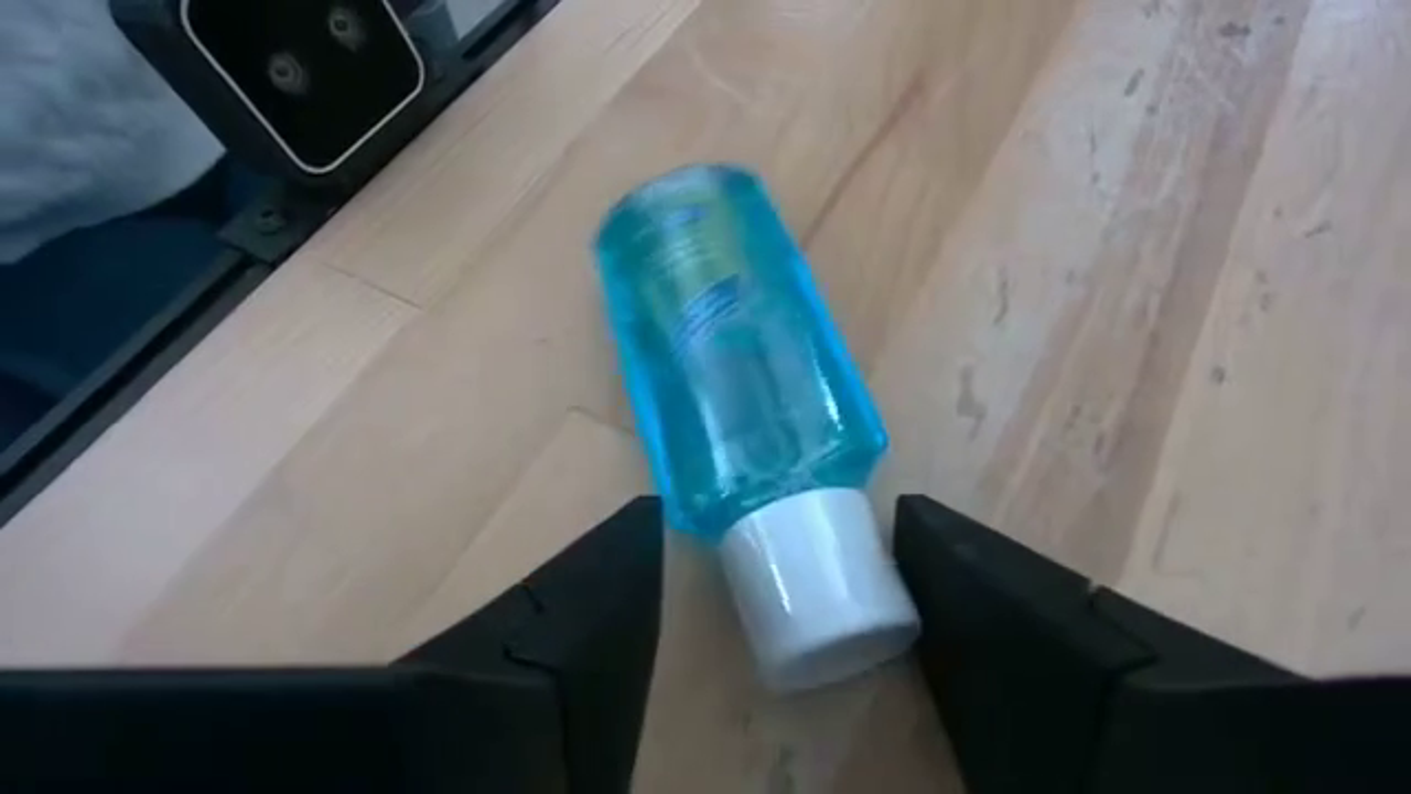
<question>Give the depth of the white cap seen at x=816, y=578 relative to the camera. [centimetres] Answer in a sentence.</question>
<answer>The camera sees the white cap seen at x=816, y=578 at a depth of 9.1cm.</answer>
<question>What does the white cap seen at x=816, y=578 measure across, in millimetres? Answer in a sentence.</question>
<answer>The breadth of the white cap seen at x=816, y=578 is about 22mm.</answer>
